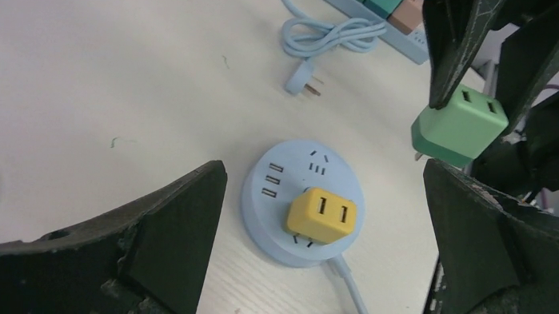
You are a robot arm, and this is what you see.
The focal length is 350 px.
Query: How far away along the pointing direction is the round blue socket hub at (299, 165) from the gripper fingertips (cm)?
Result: About 8.5 cm.
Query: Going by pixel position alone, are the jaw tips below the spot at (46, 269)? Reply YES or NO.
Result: NO.
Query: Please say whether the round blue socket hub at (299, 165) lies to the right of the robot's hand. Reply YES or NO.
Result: NO.
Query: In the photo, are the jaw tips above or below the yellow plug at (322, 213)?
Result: Above.
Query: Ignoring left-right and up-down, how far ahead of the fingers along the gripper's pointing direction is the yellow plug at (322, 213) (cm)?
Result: About 2.5 cm.
